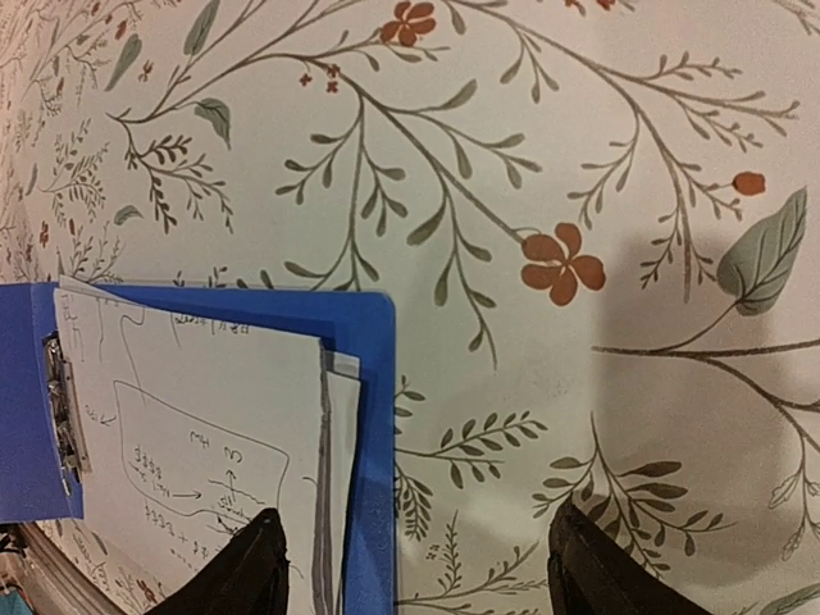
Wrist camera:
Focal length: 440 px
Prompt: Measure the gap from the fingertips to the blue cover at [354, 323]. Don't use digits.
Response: Six centimetres.

